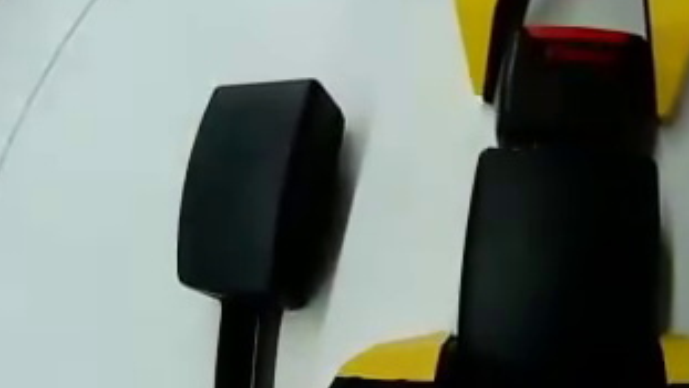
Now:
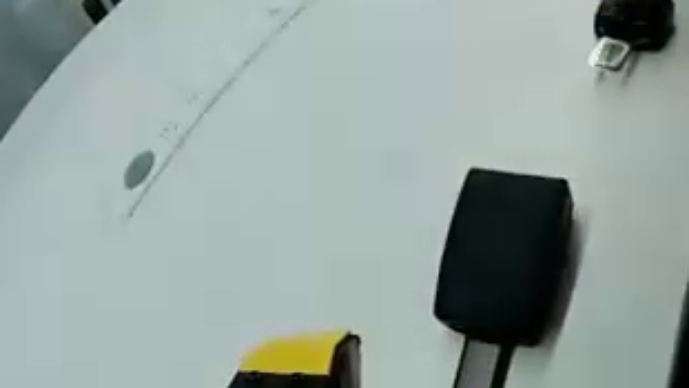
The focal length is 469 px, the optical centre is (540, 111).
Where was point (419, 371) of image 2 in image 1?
[194, 350]
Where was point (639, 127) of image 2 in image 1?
[441, 9]
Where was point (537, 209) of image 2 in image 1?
[285, 120]
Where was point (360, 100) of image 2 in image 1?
[154, 42]
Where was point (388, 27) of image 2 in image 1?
out of view
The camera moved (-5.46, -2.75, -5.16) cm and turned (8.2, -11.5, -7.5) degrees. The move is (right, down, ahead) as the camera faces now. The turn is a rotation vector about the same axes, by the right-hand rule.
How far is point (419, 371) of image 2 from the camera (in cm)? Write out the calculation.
In image 1: (194, 350)
Lens distortion: too large to triangulate
Estimated depth: about 17.6 cm
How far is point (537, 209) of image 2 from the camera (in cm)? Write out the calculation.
In image 1: (285, 120)
Lens distortion: too large to triangulate
Estimated depth: about 19.8 cm
